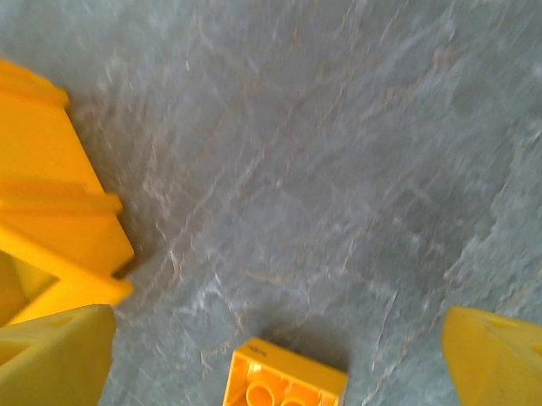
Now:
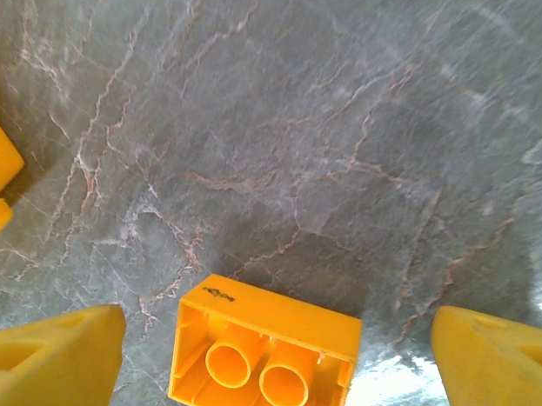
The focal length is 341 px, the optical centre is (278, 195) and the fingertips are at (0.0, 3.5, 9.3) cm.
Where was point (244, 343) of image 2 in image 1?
[271, 384]
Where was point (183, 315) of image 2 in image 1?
[234, 363]
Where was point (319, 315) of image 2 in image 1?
[320, 369]
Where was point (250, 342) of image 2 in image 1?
[274, 384]
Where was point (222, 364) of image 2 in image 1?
[256, 398]
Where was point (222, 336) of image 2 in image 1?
[257, 379]
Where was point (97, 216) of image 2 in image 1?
[177, 292]
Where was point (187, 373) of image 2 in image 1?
[234, 403]
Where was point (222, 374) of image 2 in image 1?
[255, 404]
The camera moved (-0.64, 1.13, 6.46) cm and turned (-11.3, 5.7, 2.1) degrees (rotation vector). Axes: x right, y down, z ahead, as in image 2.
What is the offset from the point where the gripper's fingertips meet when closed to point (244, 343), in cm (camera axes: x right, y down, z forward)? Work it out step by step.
In image 1: (271, 384)
Lens distortion: small
Corrected for the turn = (271, 384) rotated by (11.3, -5.7, -2.1) degrees = (244, 305)
Parallax in y = 305 - 343 = -38 px
Pixels from centre = 305 - 195 = 110 px
Depth = (focal length * move down - pixels from centre * move ahead) / parallax = (341 * 1.13 - 110 * 6.46) / (-38) = (385.33 - 710.6) / (-38) = -325.27 / (-38) = 8.6 cm
Right of the camera = (x - centre x) * depth / focal length = (244 - 278) * 8.6 / 341 = -0.9 cm
Down from the camera = (y - centre y) * depth / focal length = (343 - 195) * 8.6 / 341 = 3.7 cm
From the fingertips = (right, down, depth) - fingertips = (-0.9, 3.7, 8.6) - (0.0, 3.5, 9.3) = (-0.9, 0.2, -0.7) cm
Is that point where the fingertips would close? yes
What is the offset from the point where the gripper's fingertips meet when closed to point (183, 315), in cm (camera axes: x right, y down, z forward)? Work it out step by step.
In image 1: (234, 363)
Lens distortion: small, but the point shifts too little to triangulate reliably
Depth by eye ~ 9.4 cm
Right of the camera = (x - centre x) * depth / focal length = (183 - 278) * 9.4 / 341 = -2.6 cm
Down from the camera = (y - centre y) * depth / focal length = (315 - 195) * 9.4 / 341 = 3.3 cm
From the fingertips = (right, down, depth) - fingertips = (-2.6, 3.3, 9.4) - (0.0, 3.5, 9.3) = (-2.6, -0.2, 0.1) cm
Is that point where the fingertips would close? maybe
